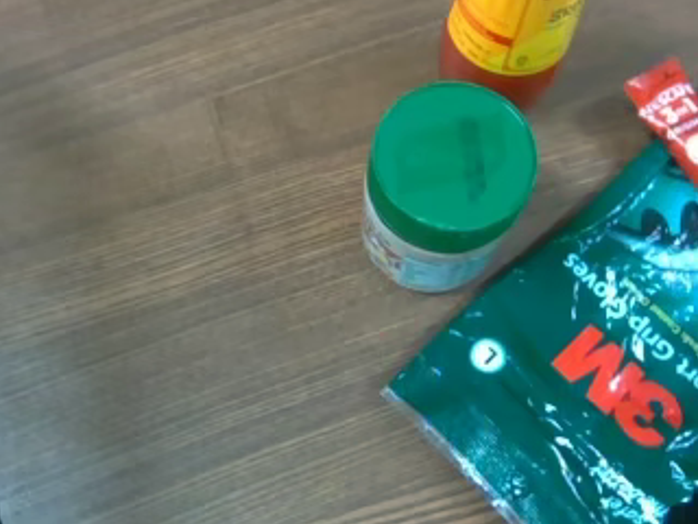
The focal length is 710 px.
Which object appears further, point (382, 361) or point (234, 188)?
point (234, 188)

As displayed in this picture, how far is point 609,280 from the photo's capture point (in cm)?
33.2

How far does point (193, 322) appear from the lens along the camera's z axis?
34.0 centimetres

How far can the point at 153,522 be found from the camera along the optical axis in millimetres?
310

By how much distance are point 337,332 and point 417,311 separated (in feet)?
0.133

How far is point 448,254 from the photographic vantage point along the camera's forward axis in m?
0.287

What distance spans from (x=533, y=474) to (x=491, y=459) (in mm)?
18

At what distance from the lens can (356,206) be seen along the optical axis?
1.184 ft

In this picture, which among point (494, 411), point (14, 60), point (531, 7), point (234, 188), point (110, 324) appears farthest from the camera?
point (14, 60)

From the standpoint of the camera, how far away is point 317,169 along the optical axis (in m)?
0.367

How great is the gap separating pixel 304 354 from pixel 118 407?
0.089 meters

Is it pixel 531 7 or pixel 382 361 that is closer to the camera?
pixel 531 7

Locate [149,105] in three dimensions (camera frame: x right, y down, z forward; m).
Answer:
(-0.107, -0.083, 0.379)

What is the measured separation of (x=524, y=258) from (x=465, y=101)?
97 mm

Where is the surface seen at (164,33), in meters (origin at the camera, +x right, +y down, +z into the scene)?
(-0.102, -0.126, 0.394)

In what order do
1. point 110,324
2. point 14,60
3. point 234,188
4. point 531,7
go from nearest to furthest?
point 531,7 → point 110,324 → point 234,188 → point 14,60

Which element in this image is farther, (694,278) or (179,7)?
(179,7)

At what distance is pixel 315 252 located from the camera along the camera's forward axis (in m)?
0.352

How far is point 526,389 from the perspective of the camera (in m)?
0.318

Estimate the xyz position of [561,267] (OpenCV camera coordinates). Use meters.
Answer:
(0.101, 0.003, 0.337)

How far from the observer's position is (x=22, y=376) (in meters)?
0.330

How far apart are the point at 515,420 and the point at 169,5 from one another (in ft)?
0.954
